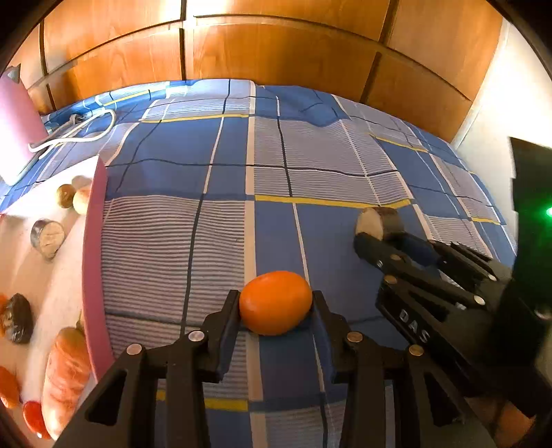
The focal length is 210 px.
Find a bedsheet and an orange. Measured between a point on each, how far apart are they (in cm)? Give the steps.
Bedsheet: pixel (220, 165), depth: about 19.8 cm
Orange: pixel (276, 302), depth: about 10.1 cm
Difference in the image plane: about 11.8 cm
Depth difference = 19.8 - 10.1 = 9.7 cm
Distance = sqrt(difference in the image plane^2 + depth difference^2) = sqrt(11.8^2 + 9.7^2) = 15.3 cm
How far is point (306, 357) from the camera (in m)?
0.11
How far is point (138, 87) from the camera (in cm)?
27.7
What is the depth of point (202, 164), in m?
0.20
